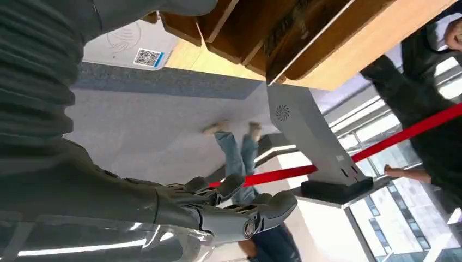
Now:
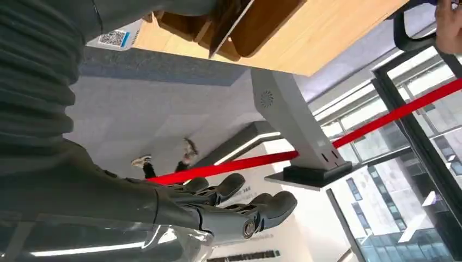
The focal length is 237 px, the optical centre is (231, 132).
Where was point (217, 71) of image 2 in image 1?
[232, 85]
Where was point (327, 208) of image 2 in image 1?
[344, 224]
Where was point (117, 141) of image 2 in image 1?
[132, 153]
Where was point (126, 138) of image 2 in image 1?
[140, 151]
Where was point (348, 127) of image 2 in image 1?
[364, 139]
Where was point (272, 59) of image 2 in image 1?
hidden
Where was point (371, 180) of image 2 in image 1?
[389, 195]
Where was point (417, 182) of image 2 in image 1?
[439, 197]
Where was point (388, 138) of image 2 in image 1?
[408, 152]
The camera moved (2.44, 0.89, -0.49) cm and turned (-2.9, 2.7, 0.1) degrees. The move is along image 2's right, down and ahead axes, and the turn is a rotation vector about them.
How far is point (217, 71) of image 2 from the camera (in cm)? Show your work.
In image 1: (232, 85)
Lens distortion: small
With the camera's turn undone = (232, 85) rotated by (2.9, -2.7, -0.1) degrees = (221, 72)
Disparity in x = 221 − 217 = 4 px, too small to triangulate
Estimated depth ≈ 188.3 cm
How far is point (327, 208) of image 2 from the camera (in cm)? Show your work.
In image 1: (344, 224)
Lens distortion: small
With the camera's turn undone = (344, 224) rotated by (2.9, -2.7, -0.1) degrees = (329, 209)
Disparity in x = 329 − 327 = 2 px, too small to triangulate
Estimated depth ≈ 345.1 cm
